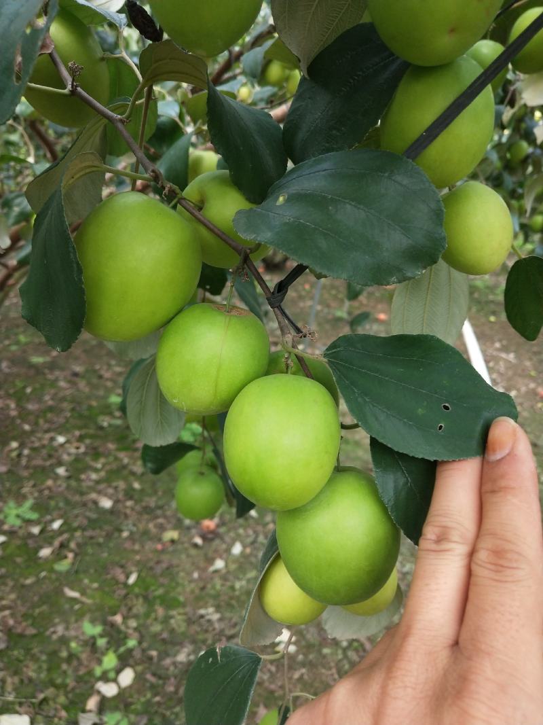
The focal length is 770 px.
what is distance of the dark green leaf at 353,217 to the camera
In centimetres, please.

26.6

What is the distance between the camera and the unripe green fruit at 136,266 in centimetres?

28.2

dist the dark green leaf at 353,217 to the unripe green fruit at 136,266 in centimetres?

8.0

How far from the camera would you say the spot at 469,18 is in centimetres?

26.6

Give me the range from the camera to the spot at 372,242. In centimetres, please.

26.0

